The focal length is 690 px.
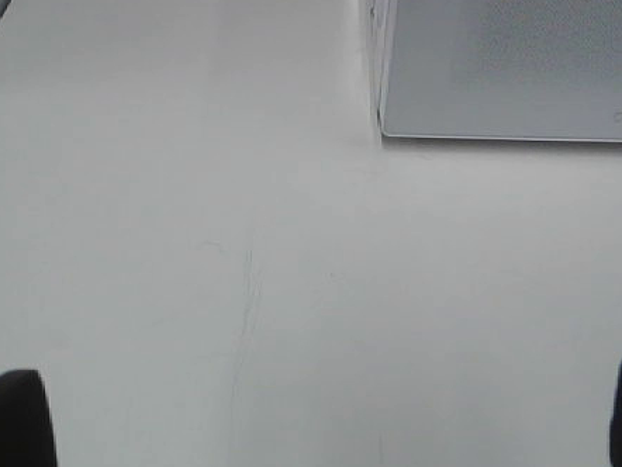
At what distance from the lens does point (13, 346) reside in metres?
0.42

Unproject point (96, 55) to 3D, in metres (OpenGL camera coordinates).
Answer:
(-0.187, 0.155, -0.621)

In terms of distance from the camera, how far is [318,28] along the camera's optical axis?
648mm

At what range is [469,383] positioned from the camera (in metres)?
0.40

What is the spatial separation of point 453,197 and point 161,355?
23.0cm

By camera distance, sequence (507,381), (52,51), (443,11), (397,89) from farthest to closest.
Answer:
(52,51) → (397,89) → (443,11) → (507,381)

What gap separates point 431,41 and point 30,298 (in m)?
0.31

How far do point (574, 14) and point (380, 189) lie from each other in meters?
0.17

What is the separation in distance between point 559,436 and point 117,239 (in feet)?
0.99

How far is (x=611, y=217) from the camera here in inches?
18.91

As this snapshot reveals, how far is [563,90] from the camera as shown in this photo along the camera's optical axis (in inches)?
19.44

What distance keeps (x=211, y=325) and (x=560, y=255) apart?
23.3 centimetres

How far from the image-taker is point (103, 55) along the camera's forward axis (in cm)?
62.1

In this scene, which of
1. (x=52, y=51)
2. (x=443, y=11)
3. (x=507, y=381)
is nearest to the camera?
(x=507, y=381)

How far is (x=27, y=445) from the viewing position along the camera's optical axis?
11.3 centimetres

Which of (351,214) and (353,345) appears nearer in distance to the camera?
(353,345)

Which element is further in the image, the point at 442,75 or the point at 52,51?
the point at 52,51

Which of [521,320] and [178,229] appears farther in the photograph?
[178,229]

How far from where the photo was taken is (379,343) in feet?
1.36

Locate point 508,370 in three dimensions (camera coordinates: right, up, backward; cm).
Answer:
(11.5, -8.0, -40.0)

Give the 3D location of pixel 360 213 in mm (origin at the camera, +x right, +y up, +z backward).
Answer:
(35, 14, -488)

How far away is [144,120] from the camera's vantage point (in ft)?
1.84

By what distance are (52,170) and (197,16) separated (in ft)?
0.75
